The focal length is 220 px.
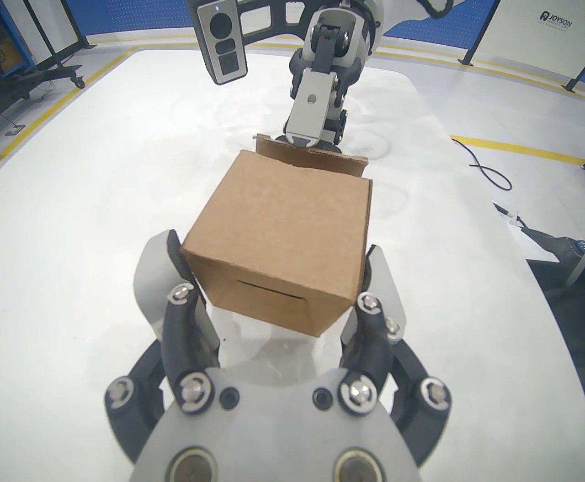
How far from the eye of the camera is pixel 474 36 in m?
2.098

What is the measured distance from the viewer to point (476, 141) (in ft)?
4.536

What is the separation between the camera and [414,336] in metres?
0.154

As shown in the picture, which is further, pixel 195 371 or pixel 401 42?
pixel 401 42

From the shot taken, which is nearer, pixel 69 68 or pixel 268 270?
pixel 268 270

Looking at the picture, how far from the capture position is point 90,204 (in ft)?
0.690

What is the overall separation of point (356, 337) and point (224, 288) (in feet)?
0.228

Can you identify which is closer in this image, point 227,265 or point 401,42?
point 227,265

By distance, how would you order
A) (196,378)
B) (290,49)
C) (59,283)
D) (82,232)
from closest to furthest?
(196,378) < (59,283) < (82,232) < (290,49)

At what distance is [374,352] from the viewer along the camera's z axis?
0.071m

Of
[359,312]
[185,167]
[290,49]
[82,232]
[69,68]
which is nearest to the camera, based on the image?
[359,312]

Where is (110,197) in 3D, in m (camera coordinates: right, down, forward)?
(-0.172, -0.048, 0.216)

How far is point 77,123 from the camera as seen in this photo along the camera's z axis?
288 mm

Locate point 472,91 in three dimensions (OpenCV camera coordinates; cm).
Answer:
(175.6, -139.2, 182.3)

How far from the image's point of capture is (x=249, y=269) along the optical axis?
0.288 ft

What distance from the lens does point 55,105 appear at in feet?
5.159

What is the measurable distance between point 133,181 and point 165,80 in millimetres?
267

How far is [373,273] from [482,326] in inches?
5.53

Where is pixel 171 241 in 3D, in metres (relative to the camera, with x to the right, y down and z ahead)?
(-0.053, -0.002, 0.105)

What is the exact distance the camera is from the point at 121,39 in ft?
7.713

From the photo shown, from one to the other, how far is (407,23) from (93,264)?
3.421 meters

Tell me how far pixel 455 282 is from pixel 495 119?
2.302m

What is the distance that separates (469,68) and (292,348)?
3508 mm
